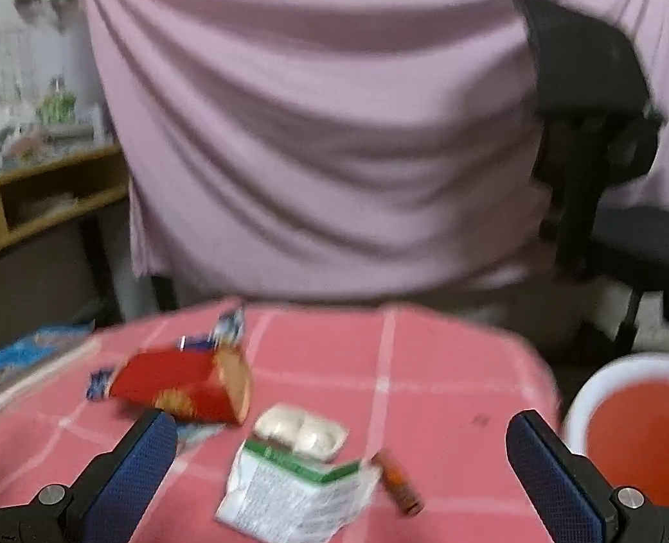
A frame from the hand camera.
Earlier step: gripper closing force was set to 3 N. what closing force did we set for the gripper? 3 N
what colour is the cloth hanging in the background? pale pinkish purple
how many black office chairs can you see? There is one black office chair.
How far is point (x=435, y=243) from where the picture was taken? Measure in mm. Digits only. 979
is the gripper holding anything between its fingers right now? No, the gripper isn't holding anything.
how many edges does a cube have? A cube has 12 edges.
